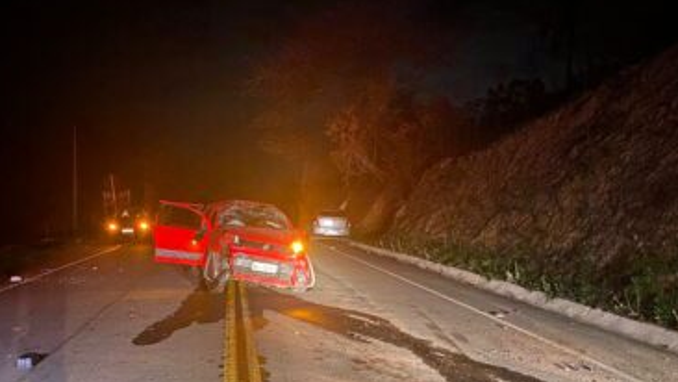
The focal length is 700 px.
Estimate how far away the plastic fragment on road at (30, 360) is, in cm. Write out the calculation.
Edge pixels: (17, 357), (46, 357)
Physical size ~ 31.9 cm
Size in the image = 46 - 17 = 29 px
Distance from the camera = focal length * physical size / size in the image = 700 * 31.9 / 29 = 770.0 cm
